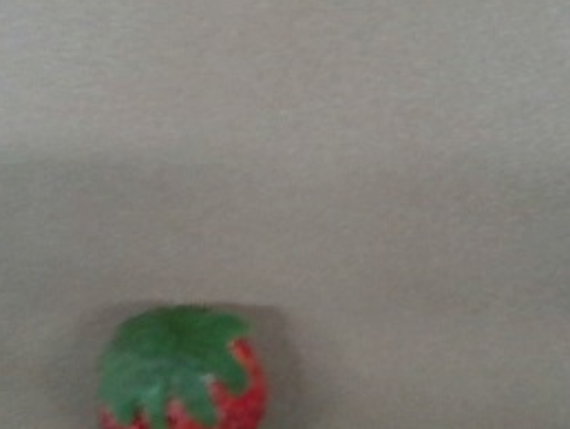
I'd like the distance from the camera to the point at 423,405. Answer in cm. Roughly 17.0 cm.
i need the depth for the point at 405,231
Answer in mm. I'd estimate 167 mm.
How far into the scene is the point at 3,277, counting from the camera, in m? 0.174 m or so.
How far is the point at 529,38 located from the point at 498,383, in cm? ~6.6 cm
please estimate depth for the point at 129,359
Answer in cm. The camera is 15.8 cm from the point at 129,359.
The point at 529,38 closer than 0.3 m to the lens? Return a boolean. true
